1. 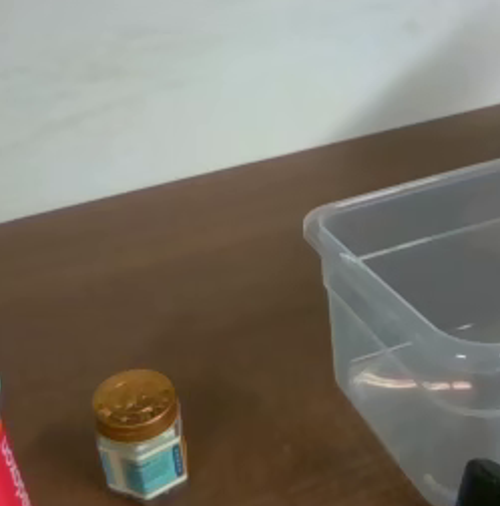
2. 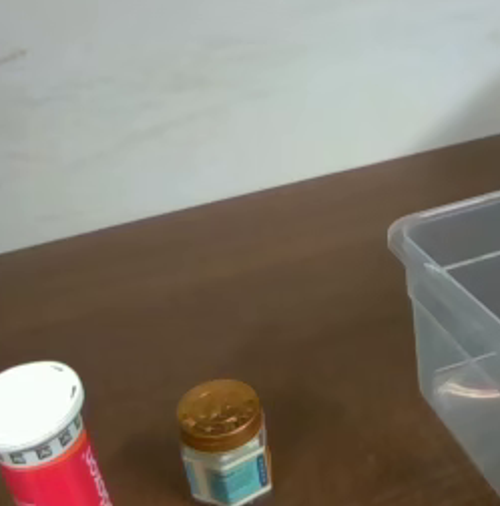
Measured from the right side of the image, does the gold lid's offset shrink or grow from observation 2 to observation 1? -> Grow
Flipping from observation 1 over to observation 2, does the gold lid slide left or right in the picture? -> Right
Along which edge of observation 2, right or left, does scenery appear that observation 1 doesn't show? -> Left
